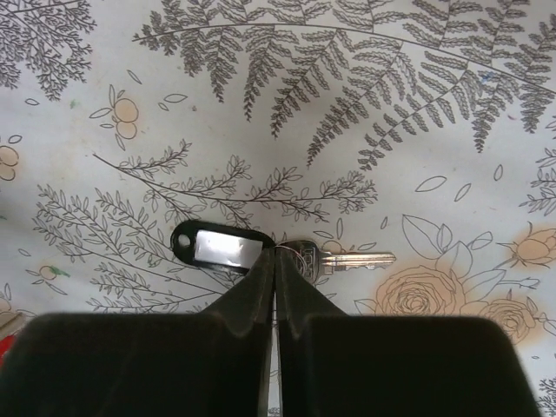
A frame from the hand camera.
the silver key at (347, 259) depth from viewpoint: 15.3 cm.
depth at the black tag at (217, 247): 15.3 cm.
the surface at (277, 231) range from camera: 15.1 cm.
